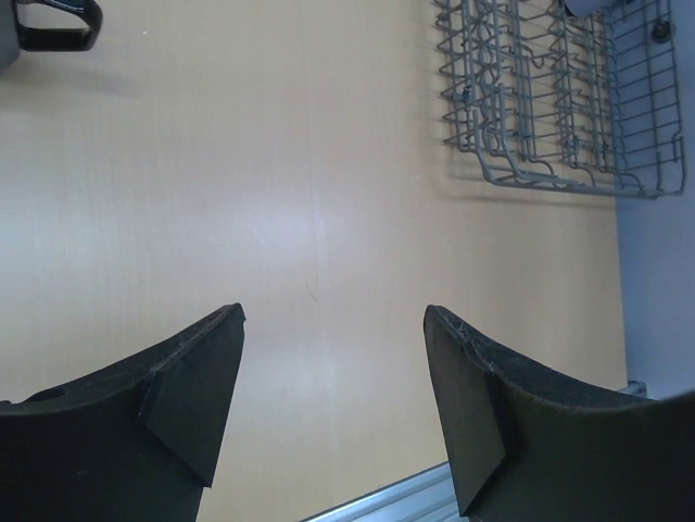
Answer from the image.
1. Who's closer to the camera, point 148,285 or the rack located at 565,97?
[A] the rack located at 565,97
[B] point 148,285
[B] point 148,285
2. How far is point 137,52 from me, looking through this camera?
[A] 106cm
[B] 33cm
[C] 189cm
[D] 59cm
[B] 33cm
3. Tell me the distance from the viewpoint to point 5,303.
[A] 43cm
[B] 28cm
[B] 28cm
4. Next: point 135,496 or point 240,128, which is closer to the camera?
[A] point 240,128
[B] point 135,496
[B] point 135,496
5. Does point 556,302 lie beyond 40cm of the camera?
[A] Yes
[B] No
[A] Yes
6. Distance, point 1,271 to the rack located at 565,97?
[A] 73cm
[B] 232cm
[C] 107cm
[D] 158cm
[A] 73cm
